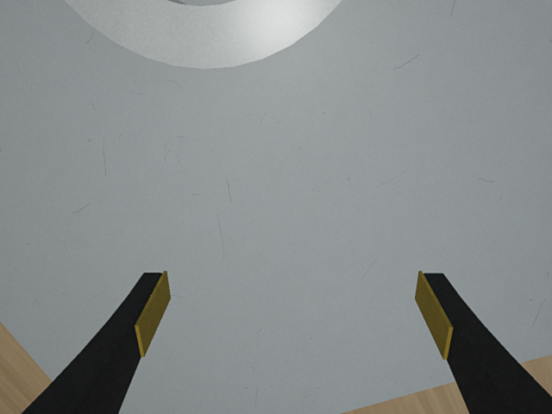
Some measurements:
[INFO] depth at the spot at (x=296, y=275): 21.5 cm
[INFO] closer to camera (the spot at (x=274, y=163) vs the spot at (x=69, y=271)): the spot at (x=274, y=163)
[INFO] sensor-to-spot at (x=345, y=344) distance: 23.2 cm
